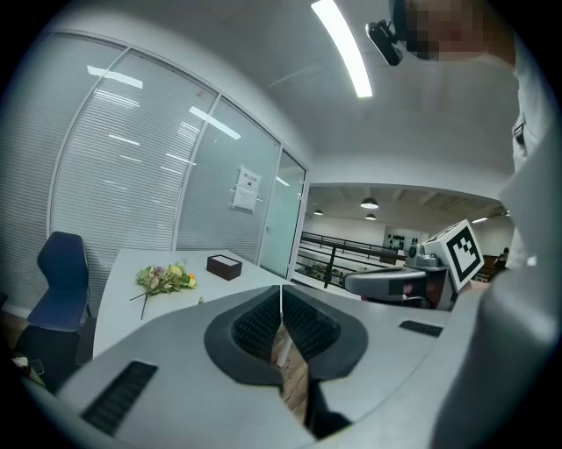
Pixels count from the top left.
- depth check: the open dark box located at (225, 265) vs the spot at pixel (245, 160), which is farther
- I'd go with the spot at pixel (245, 160).
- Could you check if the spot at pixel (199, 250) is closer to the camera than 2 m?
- yes
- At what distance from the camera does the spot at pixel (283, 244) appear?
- Approximately 2.40 m.
